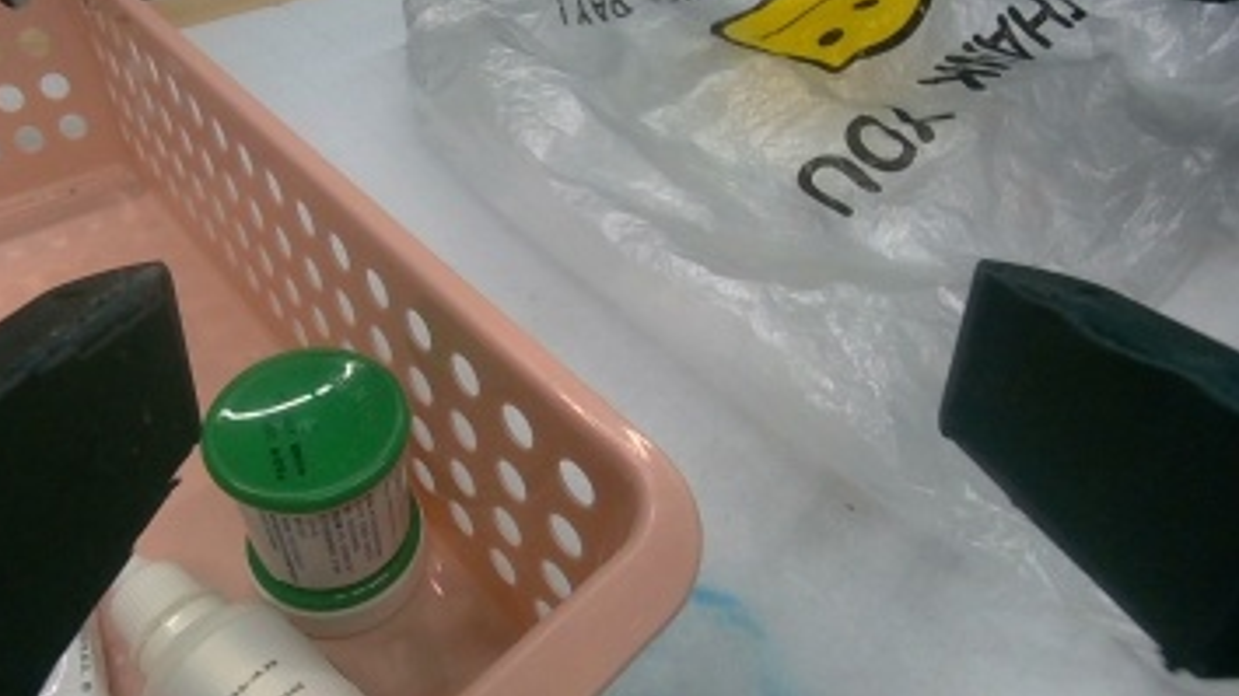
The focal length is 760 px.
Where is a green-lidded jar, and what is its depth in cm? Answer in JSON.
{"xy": [306, 414], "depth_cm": 14.9}
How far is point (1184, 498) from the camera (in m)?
0.060
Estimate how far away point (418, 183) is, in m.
0.299
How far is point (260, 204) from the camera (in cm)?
19.2
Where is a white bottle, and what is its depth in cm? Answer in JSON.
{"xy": [246, 694], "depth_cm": 13.4}
